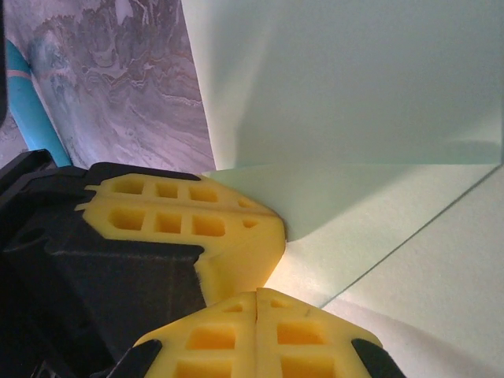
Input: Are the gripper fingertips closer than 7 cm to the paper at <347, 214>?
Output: Yep
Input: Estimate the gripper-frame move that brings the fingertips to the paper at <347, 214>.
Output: 2.7 cm right, 2.7 cm up, 0.9 cm forward
